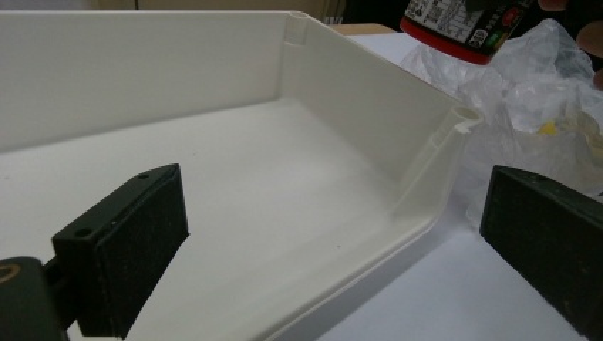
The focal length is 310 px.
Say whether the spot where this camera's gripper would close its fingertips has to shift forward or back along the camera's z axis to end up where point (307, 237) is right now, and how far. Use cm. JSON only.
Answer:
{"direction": "forward", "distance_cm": 8.3}

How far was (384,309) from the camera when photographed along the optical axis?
17.2cm

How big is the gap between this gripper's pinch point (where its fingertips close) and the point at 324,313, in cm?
8.5

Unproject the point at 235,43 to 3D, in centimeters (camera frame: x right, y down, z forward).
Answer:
(-5.5, -10.7, 25.8)

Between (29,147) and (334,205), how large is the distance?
21.1 cm

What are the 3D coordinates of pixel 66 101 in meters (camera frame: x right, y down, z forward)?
(-0.158, -0.047, 0.206)

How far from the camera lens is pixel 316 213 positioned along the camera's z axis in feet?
0.696

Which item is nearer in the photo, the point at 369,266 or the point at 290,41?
the point at 369,266

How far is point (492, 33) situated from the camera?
167 mm

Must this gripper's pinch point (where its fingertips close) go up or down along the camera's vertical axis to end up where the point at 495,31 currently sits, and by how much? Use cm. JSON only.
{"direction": "up", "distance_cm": 8.3}

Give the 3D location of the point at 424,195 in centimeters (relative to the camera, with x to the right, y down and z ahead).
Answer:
(7.7, 1.5, 19.3)

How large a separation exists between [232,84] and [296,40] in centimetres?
7.2

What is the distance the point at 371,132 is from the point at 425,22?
0.091m

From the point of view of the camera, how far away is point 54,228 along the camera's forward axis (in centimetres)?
17.0

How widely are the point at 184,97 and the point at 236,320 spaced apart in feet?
0.595

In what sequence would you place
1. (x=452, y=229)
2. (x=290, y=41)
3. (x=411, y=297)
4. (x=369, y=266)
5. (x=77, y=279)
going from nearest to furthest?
(x=77, y=279), (x=369, y=266), (x=411, y=297), (x=452, y=229), (x=290, y=41)

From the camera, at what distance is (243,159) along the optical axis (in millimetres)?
240

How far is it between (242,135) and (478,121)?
0.173 meters

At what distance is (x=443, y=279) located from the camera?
0.192 m

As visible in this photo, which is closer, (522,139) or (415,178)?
(415,178)

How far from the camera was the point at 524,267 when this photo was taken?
76mm

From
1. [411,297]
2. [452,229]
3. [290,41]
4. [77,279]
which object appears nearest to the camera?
[77,279]

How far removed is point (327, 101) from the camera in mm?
280

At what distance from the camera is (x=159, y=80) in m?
0.236

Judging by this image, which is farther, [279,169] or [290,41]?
[290,41]

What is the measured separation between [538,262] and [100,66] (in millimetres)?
253

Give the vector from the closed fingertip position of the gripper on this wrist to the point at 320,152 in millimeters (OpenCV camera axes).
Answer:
(7, -23, 147)
